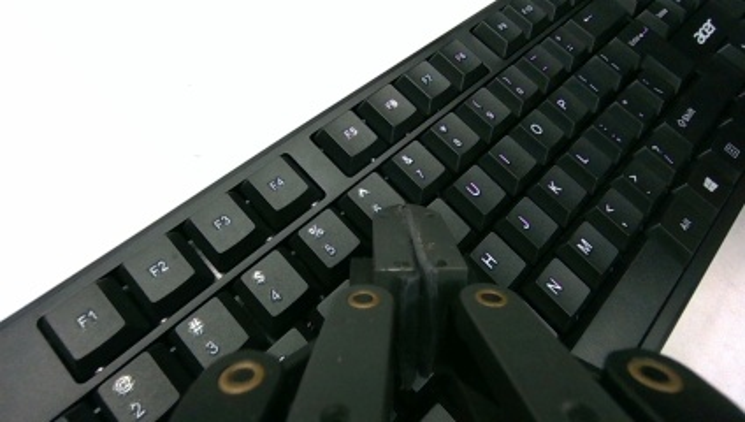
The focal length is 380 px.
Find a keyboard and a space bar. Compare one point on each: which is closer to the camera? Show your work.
Keyboard: at (535, 111), depth ≈ 14.0 cm
Space bar: at (622, 320), depth ≈ 11.3 cm
Comparison: 11.3 < 14.0
Closer: space bar
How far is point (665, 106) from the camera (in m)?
0.16
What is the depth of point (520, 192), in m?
0.13
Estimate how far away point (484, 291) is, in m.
0.07
